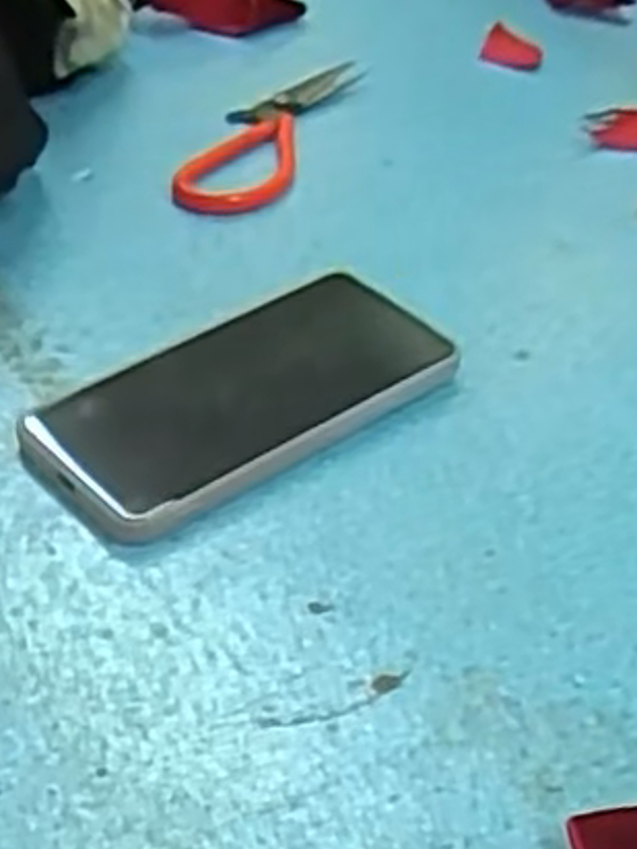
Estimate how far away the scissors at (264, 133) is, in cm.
64.7
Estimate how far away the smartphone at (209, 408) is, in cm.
50.0
